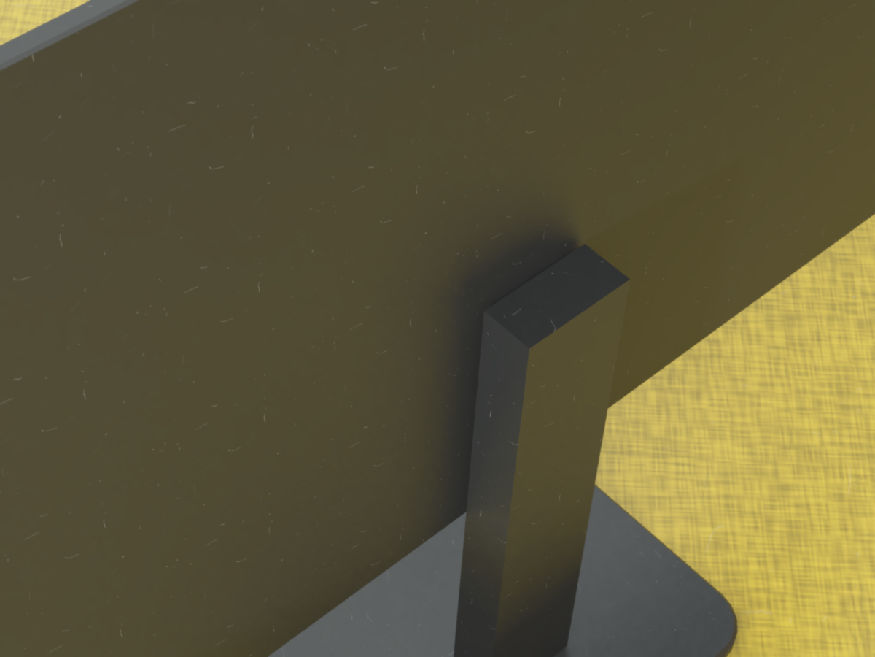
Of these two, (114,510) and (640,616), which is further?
(640,616)

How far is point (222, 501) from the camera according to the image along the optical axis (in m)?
0.697

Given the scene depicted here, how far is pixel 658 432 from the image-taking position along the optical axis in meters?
1.067

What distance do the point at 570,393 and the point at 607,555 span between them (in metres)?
0.236

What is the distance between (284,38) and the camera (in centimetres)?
56.3

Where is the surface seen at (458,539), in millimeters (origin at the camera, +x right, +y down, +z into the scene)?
(11, 109, 1003)

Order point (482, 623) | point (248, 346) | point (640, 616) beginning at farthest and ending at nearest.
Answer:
point (640, 616) → point (482, 623) → point (248, 346)

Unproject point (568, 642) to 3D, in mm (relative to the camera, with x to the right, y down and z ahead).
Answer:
(65, 156, 965)

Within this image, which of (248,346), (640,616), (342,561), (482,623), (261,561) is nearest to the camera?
(248,346)

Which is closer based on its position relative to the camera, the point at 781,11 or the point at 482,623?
the point at 781,11

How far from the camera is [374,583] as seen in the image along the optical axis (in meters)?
0.983

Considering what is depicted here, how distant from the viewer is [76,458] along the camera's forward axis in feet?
2.022

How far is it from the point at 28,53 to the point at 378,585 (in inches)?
20.97

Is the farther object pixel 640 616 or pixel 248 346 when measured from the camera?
pixel 640 616

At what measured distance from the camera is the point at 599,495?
102.5cm

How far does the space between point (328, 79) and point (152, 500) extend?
0.166m

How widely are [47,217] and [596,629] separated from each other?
506 millimetres

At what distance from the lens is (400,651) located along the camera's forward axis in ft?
3.143

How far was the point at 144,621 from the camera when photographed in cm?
71.0

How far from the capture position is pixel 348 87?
0.599m

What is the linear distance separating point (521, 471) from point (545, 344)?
7.7 centimetres

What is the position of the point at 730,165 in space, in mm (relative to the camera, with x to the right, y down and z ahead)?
(125, -69, 827)

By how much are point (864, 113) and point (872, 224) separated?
0.295m
